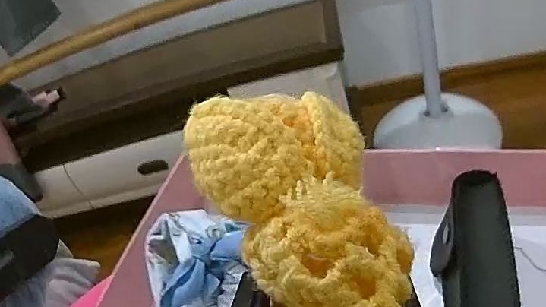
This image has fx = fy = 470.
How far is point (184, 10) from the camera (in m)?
1.04
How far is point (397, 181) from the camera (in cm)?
31.0
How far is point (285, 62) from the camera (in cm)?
115.1
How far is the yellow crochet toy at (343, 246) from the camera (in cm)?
10.6
